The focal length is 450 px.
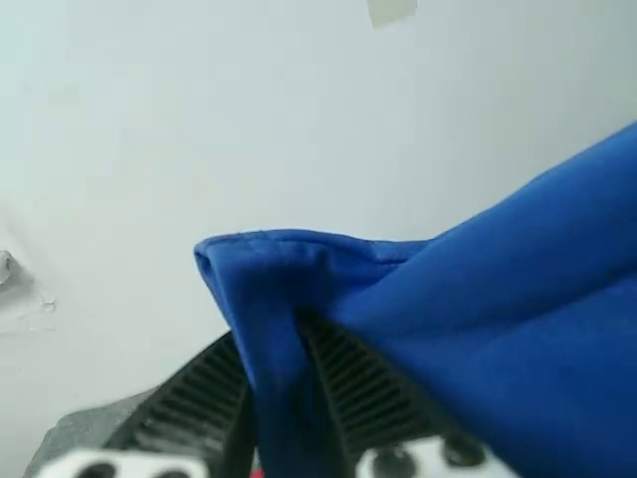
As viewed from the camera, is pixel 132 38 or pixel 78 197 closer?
pixel 132 38

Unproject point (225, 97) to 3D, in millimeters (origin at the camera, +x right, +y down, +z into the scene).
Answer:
(-104, -163, 513)

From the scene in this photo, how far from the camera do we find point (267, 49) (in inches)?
19.48

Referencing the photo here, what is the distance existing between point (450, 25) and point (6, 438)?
0.85 m

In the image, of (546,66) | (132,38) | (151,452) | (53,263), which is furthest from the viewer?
(53,263)

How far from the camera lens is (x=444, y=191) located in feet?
1.94

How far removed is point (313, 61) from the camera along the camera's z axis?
0.51 metres

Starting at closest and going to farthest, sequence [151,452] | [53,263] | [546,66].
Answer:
1. [151,452]
2. [546,66]
3. [53,263]

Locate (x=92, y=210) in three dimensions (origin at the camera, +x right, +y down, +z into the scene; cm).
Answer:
(-27.6, -3.6, 55.4)

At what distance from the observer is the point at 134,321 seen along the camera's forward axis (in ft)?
2.07

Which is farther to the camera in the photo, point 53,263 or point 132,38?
point 53,263

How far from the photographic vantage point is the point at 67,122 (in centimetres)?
50.7

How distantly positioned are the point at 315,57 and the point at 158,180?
0.24 meters

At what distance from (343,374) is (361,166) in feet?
1.59

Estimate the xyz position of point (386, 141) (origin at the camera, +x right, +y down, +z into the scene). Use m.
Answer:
(0.086, -0.121, 0.556)

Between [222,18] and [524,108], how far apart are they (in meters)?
0.37

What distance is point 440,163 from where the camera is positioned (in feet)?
1.88

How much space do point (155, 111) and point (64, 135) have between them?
0.11 m

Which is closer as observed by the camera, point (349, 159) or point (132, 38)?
point (132, 38)

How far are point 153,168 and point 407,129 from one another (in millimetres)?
312

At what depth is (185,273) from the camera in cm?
60.5

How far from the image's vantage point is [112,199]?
1.806ft

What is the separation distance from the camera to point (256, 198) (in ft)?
1.88
